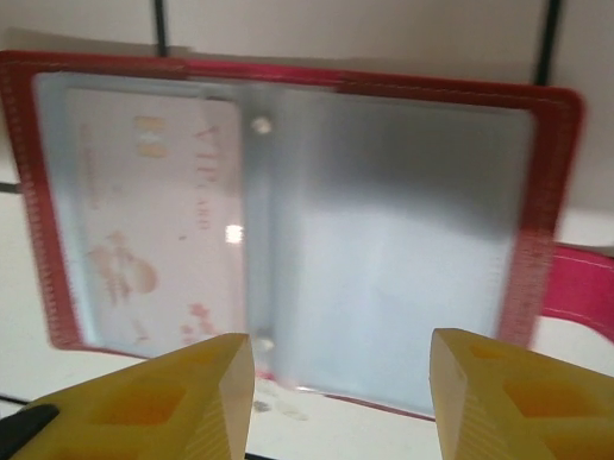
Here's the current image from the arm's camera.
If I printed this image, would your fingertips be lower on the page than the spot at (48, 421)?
No.
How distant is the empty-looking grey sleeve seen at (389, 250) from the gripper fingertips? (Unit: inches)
The gap is 1.7 inches.
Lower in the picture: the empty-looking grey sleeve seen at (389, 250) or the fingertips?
In the picture, the fingertips appear lower than the empty-looking grey sleeve seen at (389, 250).
